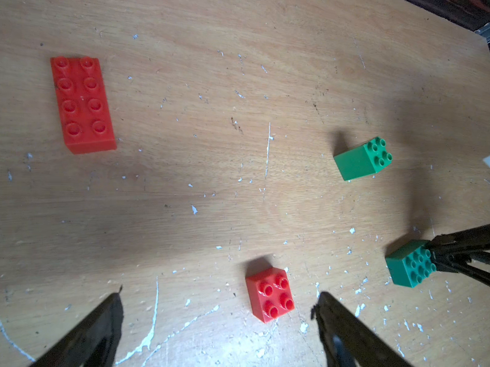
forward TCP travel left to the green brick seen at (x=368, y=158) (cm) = 14.9
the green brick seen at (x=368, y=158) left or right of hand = right
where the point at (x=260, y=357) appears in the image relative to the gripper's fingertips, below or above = below
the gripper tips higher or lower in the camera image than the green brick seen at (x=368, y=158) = lower
